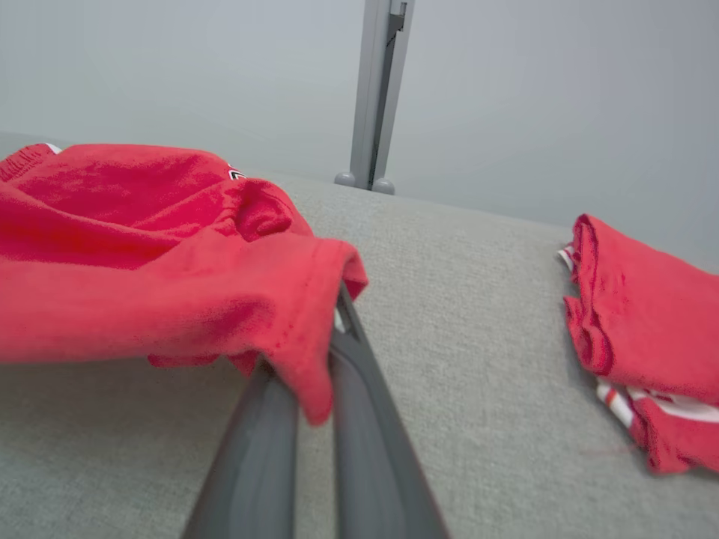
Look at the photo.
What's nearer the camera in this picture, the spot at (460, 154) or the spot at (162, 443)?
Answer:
spot at (162, 443)
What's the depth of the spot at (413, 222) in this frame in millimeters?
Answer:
326
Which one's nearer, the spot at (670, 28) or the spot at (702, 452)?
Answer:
spot at (702, 452)
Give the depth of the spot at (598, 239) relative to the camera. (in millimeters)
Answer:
273
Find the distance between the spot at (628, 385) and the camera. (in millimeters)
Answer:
189
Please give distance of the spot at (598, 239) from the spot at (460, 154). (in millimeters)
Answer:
378
